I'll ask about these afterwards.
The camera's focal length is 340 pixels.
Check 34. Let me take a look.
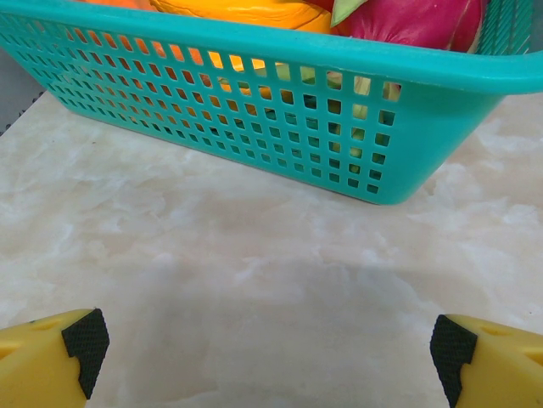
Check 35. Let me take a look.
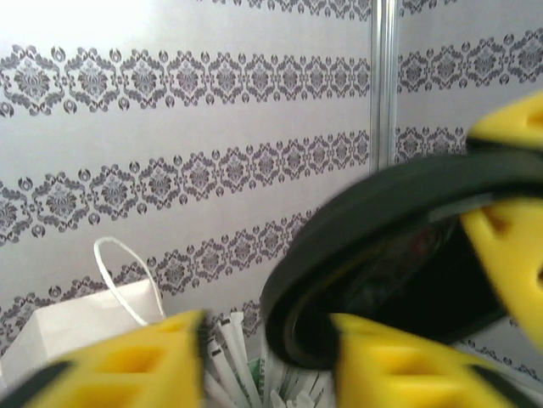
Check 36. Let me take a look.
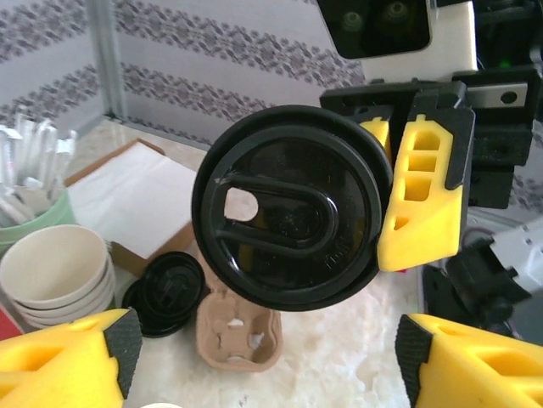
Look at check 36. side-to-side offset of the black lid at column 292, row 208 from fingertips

right by 0.010 m

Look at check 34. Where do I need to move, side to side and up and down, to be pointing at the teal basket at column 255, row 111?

left by 0.007 m, up by 0.041 m

